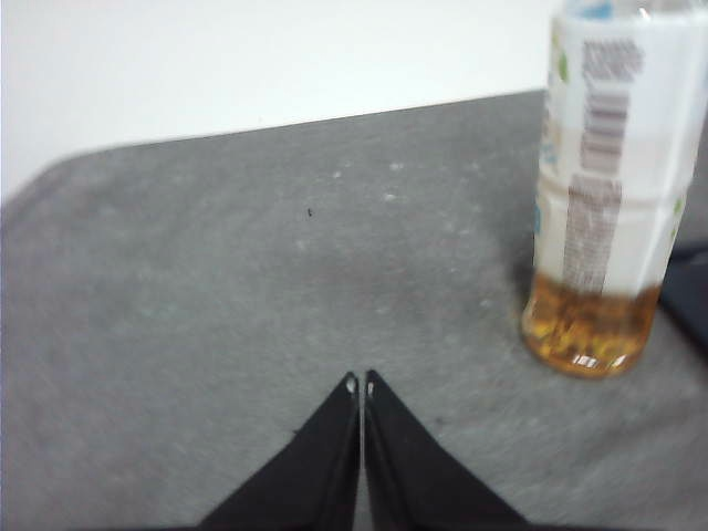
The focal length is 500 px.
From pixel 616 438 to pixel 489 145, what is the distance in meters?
0.376

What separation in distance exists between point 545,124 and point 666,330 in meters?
0.151

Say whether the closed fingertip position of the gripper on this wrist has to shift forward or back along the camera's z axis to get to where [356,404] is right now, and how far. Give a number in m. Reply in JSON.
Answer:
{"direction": "back", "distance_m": 0.020}

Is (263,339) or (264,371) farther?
(263,339)

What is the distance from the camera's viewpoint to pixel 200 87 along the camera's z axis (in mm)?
643

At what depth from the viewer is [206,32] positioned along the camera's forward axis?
0.609 m

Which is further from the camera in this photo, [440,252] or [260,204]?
[260,204]

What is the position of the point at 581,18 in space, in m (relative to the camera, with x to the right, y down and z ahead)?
(0.081, -0.091, 0.186)

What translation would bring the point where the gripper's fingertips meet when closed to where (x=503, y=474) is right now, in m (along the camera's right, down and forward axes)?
(0.062, 0.063, 0.102)

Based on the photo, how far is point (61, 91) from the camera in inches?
24.85

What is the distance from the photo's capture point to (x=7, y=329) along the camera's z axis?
0.355m

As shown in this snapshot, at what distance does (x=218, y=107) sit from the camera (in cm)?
65.8

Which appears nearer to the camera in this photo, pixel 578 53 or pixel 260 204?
pixel 578 53

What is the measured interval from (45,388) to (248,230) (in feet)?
0.642

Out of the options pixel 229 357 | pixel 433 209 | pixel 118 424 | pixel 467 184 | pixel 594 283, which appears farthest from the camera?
pixel 467 184

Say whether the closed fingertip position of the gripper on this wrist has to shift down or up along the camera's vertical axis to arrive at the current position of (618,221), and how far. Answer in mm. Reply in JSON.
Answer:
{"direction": "up", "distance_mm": 48}

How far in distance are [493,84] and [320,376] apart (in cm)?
52.9

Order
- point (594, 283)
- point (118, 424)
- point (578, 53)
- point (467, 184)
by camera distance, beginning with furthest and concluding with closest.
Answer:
1. point (467, 184)
2. point (118, 424)
3. point (594, 283)
4. point (578, 53)

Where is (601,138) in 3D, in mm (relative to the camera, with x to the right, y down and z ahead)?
(94, -50, 199)

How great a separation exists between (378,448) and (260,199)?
42.3 centimetres

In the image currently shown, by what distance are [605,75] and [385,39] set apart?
49.4cm

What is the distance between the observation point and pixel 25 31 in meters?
0.592

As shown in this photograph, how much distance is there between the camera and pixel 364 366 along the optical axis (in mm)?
289

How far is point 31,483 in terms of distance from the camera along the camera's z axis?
0.805 feet

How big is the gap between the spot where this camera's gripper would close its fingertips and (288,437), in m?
0.147

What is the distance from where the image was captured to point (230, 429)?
0.859ft

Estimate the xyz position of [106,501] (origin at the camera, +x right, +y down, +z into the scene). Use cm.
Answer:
(-11.8, 10.9, 23.4)
